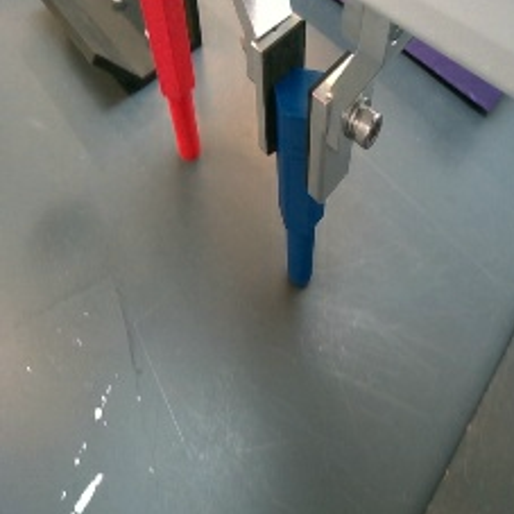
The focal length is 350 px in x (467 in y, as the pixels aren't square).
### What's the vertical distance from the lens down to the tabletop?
The camera is at 19.3 cm.

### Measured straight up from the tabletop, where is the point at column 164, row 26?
Its height is 8.2 cm.

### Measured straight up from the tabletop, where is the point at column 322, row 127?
It's 10.7 cm up.

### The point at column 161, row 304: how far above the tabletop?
Its height is 0.0 cm.

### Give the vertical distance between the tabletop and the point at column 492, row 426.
It's 1.6 cm up.

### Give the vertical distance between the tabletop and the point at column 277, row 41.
It's 11.0 cm up.

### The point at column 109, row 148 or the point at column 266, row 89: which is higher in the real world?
The point at column 266, row 89 is higher.

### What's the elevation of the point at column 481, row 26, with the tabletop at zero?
Its height is 15.5 cm.

